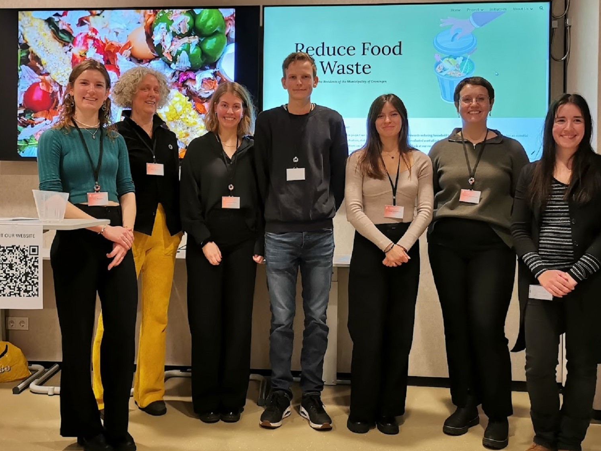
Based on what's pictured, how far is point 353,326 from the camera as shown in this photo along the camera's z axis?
263cm

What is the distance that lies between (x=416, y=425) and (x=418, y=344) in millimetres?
793

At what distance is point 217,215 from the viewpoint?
8.99ft

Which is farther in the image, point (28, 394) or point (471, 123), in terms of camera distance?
point (28, 394)

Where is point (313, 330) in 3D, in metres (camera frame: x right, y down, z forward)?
(0.07, 0.52, 2.74)

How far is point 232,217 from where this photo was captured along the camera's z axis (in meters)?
2.74

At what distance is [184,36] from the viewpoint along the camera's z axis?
11.5 feet

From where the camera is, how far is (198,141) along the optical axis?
2.83 meters

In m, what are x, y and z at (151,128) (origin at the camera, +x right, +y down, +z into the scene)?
(-0.78, -0.51, 2.91)

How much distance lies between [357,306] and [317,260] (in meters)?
0.30

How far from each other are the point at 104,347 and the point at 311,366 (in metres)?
0.99

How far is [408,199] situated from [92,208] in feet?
4.60

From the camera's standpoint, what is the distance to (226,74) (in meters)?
3.50

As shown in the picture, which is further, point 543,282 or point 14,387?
point 14,387

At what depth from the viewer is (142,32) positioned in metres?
3.53

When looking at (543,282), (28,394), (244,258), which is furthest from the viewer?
(28,394)

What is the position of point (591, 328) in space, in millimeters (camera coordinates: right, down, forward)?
(1173, 415, 2193)

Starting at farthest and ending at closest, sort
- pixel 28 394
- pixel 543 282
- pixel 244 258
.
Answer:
pixel 28 394
pixel 244 258
pixel 543 282

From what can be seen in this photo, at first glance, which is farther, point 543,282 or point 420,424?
point 420,424

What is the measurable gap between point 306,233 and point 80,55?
2054mm

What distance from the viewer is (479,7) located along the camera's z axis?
3326mm

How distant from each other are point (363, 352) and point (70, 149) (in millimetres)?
1580

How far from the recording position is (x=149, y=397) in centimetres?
295
